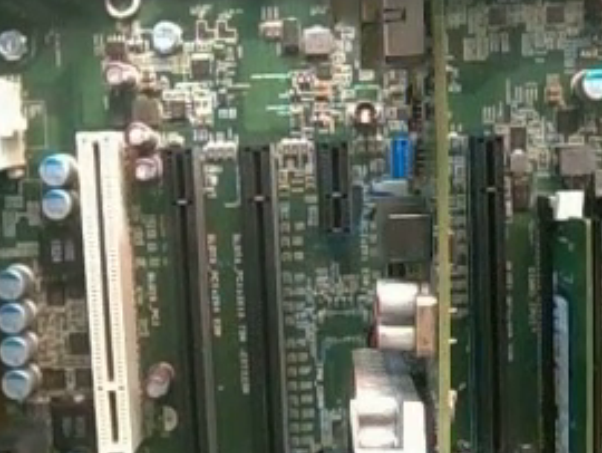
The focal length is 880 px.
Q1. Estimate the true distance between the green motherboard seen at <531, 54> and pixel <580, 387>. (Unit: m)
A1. It comes to 0.090 meters.

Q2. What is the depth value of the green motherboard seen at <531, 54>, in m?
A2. About 0.236 meters.

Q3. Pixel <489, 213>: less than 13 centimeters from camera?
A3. No.

